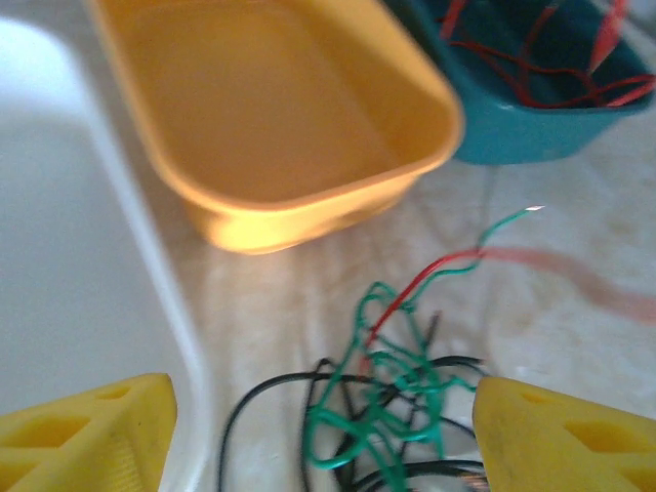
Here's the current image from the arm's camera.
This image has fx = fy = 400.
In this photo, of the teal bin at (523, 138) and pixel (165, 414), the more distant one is the teal bin at (523, 138).
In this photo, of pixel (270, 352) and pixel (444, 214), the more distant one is pixel (444, 214).
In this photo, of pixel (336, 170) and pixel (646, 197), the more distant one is pixel (646, 197).
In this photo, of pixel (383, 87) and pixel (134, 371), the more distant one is pixel (383, 87).
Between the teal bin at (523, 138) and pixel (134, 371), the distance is 26.4 centimetres.
